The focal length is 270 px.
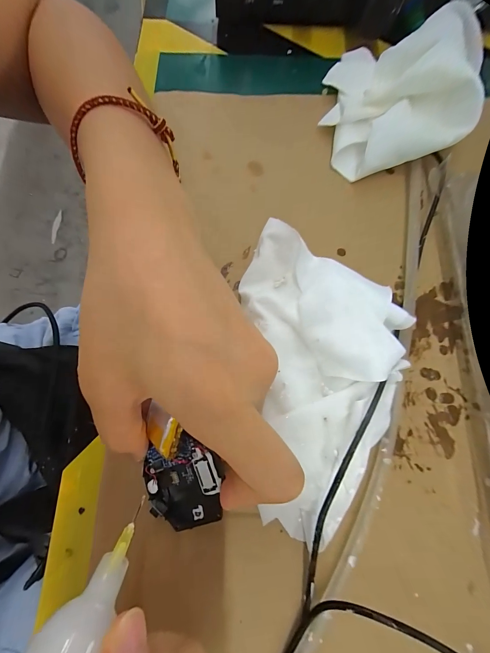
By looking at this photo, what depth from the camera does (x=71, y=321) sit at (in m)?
0.357

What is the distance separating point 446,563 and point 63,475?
199 mm

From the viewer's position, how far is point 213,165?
0.190 meters

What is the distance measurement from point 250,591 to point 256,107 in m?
0.304

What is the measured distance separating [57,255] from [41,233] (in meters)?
0.155

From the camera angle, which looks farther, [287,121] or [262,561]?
[287,121]

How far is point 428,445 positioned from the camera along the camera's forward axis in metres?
0.148

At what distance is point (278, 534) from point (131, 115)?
0.726 feet

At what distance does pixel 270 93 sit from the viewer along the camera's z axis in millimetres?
212

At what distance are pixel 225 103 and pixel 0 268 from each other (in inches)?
46.29

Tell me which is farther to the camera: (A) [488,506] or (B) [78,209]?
(B) [78,209]

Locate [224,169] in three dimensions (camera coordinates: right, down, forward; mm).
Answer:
(-15, -111, 191)

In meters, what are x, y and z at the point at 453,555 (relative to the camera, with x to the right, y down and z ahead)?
(0.103, 0.113, 0.134)

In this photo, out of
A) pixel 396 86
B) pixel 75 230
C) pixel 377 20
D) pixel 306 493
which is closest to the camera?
pixel 306 493

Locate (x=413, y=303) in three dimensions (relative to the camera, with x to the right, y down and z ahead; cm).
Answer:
(10.3, -1.4, 16.8)

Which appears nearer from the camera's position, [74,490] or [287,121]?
[74,490]

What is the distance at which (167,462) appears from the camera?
0.126 m

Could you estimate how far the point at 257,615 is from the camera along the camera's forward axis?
12.8 cm

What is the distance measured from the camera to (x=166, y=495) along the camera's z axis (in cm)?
13.0

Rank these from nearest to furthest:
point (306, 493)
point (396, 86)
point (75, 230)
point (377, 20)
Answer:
1. point (306, 493)
2. point (396, 86)
3. point (377, 20)
4. point (75, 230)

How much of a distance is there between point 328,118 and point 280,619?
11.83 inches

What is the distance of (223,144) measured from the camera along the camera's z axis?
0.189m

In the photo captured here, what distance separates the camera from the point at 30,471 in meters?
0.262
